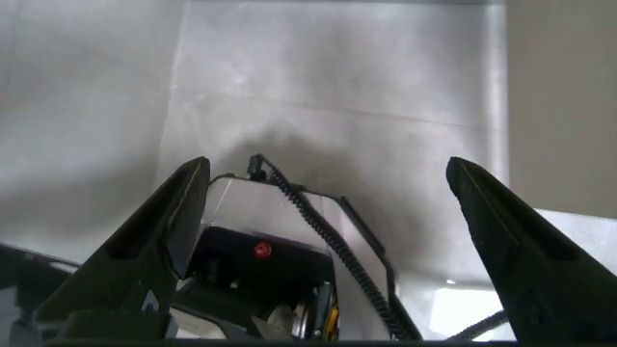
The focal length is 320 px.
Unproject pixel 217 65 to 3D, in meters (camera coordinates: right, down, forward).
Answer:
(-0.255, -0.306, 0.890)

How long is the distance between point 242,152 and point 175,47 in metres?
0.351

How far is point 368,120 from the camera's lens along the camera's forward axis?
2.452 feet

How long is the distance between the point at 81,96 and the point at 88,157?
137 mm

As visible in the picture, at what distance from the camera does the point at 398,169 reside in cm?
72.2

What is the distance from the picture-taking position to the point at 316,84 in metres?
0.795

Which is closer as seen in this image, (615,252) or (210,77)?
(615,252)

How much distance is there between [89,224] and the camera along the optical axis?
2.464 ft

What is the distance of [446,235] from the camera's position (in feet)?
2.280

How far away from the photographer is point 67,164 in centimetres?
68.0

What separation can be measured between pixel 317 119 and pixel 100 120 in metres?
0.510

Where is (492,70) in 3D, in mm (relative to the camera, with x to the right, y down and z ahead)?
(395, -219, 668)

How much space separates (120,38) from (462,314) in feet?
3.275

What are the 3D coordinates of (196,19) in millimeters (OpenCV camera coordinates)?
(-324, -446, 909)

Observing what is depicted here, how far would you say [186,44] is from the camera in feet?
2.994

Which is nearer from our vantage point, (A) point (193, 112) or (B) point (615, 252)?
(B) point (615, 252)

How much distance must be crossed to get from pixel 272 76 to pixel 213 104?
0.193 meters

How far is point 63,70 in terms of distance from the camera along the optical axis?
2.077ft

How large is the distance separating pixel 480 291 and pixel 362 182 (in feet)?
1.129

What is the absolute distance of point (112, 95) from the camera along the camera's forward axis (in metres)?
0.738
